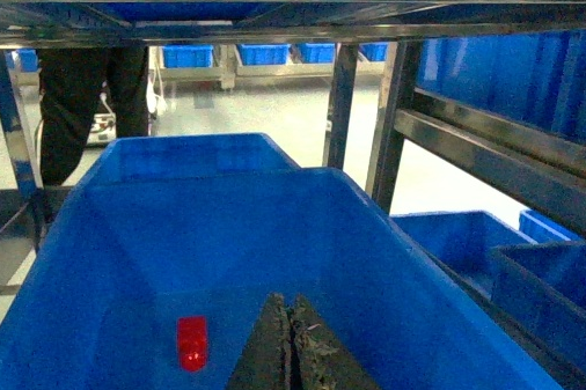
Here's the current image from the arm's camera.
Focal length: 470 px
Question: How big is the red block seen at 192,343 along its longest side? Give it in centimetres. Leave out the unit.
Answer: 6.3

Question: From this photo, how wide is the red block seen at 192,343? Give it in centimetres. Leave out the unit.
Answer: 3.2

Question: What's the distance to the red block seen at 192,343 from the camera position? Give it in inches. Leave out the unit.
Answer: 19.8

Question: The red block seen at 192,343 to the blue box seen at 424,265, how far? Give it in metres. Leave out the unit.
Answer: 0.258

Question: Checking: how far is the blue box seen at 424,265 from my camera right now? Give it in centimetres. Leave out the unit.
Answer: 37.9

